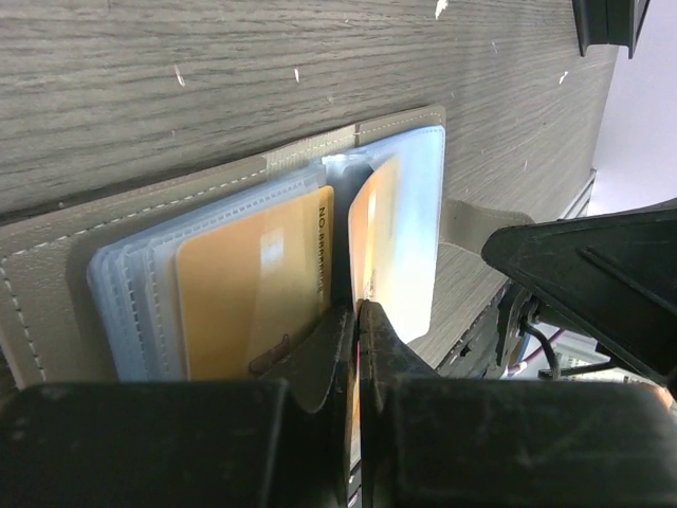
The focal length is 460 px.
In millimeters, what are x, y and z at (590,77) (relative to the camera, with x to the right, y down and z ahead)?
(251, -175, 439)

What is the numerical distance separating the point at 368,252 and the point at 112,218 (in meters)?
0.086

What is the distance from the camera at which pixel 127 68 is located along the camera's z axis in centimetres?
8.4

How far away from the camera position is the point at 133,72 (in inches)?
3.34

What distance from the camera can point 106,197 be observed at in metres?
0.086

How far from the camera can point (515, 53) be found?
24.6cm

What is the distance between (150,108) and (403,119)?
0.099 meters

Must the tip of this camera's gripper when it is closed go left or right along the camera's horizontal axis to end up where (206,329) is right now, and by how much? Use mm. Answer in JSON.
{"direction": "left", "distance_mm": 35}

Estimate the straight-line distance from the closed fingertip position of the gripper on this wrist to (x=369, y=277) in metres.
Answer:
0.015

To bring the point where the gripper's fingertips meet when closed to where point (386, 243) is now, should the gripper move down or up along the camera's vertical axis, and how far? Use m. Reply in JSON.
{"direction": "up", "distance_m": 0.022}

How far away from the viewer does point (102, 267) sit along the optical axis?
8.6 centimetres

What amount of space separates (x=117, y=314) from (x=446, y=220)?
159 mm

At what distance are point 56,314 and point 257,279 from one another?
0.044 meters

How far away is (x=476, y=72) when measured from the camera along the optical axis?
0.689ft

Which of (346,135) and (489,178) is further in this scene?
(489,178)

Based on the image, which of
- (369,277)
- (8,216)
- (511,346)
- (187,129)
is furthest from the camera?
(511,346)

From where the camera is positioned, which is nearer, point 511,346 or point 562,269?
point 562,269

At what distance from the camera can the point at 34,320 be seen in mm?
81

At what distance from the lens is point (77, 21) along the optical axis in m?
0.076

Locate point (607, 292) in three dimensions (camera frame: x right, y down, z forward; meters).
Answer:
(0.103, 0.015, 0.168)

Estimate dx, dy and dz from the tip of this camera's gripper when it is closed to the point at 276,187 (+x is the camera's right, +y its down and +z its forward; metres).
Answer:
(-0.020, -0.035, -0.032)

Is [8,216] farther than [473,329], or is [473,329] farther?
[473,329]

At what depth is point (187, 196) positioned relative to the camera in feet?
0.328

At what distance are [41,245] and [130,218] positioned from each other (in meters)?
0.016

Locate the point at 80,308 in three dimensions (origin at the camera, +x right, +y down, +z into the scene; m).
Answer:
(-0.047, 0.010, 0.086)

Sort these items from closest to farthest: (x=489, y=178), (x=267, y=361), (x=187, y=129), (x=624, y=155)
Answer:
(x=187, y=129), (x=267, y=361), (x=489, y=178), (x=624, y=155)

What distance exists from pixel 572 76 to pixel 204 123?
0.376 meters
